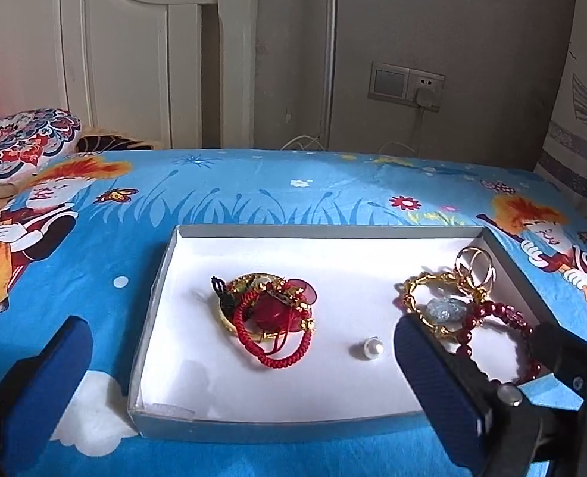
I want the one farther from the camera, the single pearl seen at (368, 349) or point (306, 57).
point (306, 57)
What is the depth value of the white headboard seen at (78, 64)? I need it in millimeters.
765 mm
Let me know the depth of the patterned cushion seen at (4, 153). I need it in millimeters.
499 mm
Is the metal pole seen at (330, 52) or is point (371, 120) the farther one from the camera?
point (371, 120)
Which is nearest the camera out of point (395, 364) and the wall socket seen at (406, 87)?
point (395, 364)
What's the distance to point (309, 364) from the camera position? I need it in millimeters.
231 mm
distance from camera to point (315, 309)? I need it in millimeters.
270 mm
